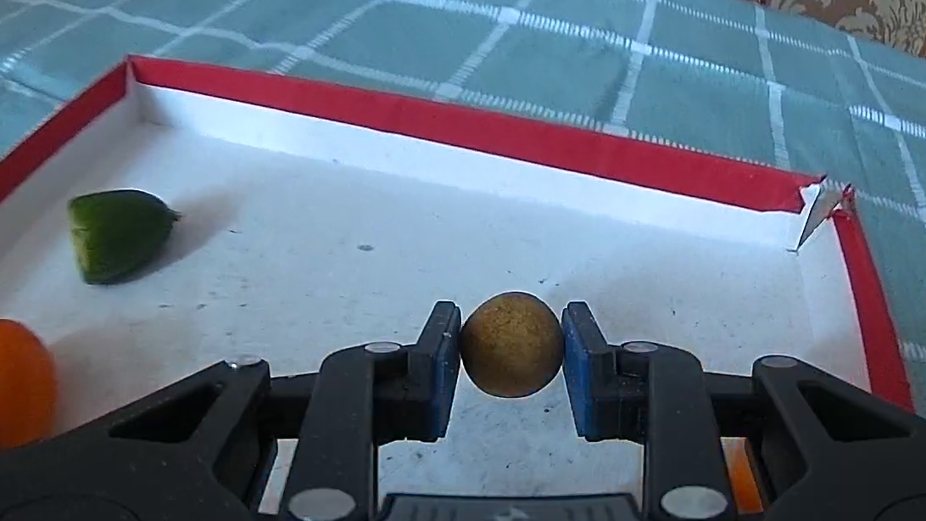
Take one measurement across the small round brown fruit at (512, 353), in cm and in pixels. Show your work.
True size ≈ 2.1 cm
Opposite edges: (505, 293), (518, 397)
Size in pixels = √((518 − 505)² + (397 − 293)²) = 105 px
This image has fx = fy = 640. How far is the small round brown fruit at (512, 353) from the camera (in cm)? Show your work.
Distance from the camera = focal length × true size ÷ size in pixels = 640 × 2.1 ÷ 105 = 12.8 cm
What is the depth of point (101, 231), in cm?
18.0
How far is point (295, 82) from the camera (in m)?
0.253
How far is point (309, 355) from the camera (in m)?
0.184
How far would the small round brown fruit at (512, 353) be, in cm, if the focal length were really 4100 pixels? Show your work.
Distance from the camera = focal length × true size ÷ size in pixels = 4100 × 2.1 ÷ 105 = 82.0 cm
